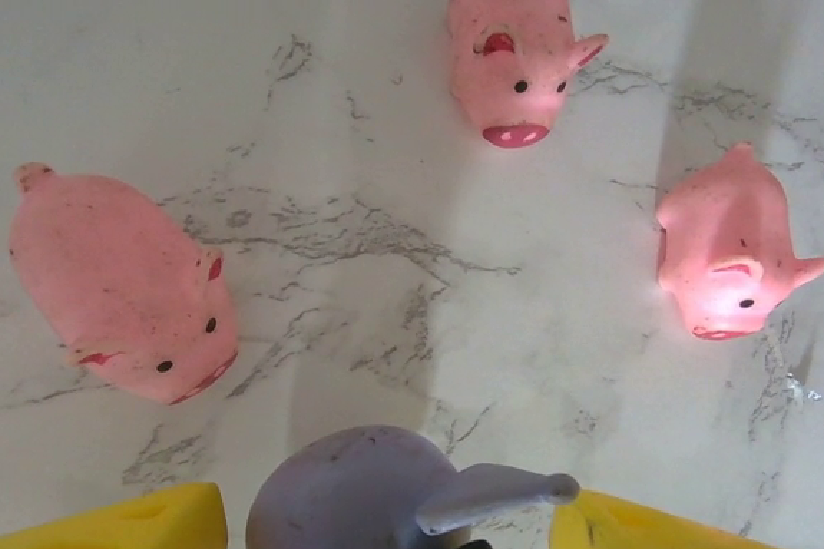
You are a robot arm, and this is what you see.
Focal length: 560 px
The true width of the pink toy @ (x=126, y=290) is 0.030 metres.
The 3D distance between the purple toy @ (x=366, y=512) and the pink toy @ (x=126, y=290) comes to 0.058 metres.
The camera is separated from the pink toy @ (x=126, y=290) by 0.099 metres.
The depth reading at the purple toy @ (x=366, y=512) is 0.080 metres.
